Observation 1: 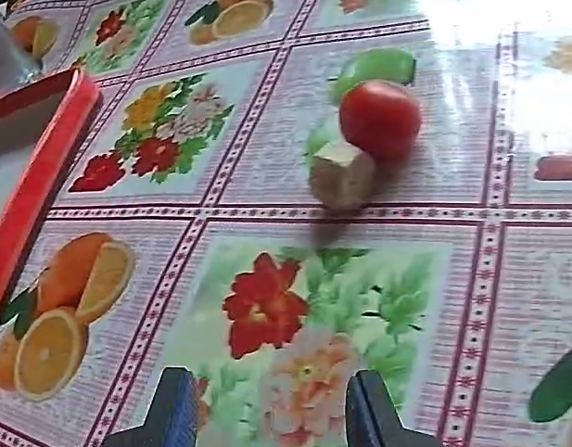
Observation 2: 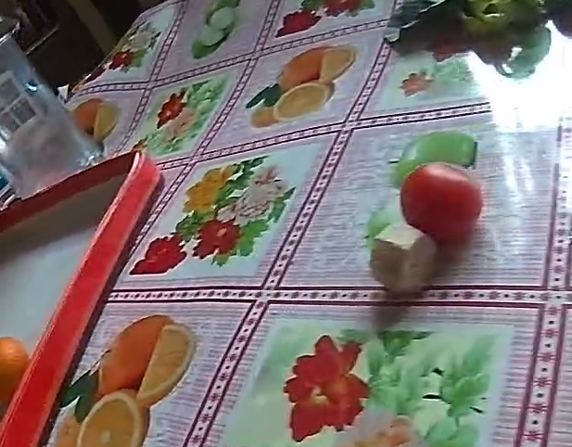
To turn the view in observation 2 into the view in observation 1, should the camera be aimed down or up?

down

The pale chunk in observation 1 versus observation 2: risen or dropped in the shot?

risen

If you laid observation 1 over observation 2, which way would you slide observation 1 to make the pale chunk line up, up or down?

down

